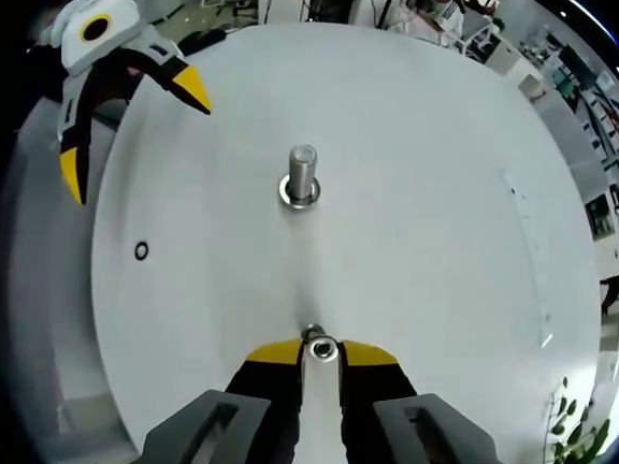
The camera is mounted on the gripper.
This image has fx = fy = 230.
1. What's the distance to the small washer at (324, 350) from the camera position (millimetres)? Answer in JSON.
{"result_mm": 118}
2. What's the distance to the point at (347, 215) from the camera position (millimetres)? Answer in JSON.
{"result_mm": 208}
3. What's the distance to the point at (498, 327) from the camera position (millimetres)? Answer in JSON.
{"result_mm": 184}
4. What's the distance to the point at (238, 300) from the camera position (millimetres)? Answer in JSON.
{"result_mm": 177}
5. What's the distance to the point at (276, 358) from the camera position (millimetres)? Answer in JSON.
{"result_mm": 81}
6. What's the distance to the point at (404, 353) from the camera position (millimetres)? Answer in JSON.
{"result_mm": 172}
